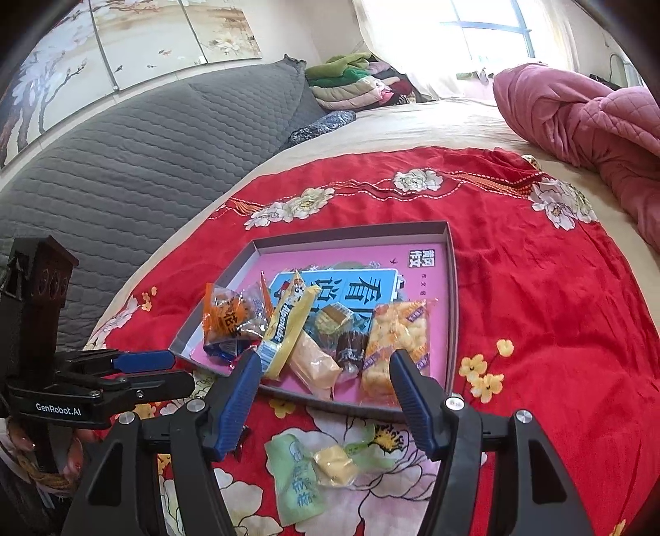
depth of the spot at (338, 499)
The z-distance from the camera to the spot at (338, 499) is 13.1 cm.

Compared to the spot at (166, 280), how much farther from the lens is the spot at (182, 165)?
In this image, the spot at (182, 165) is behind the spot at (166, 280) by roughly 29.8 cm.

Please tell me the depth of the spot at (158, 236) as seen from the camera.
From the viewpoint of this photo, the spot at (158, 236) is 67.6 cm away.

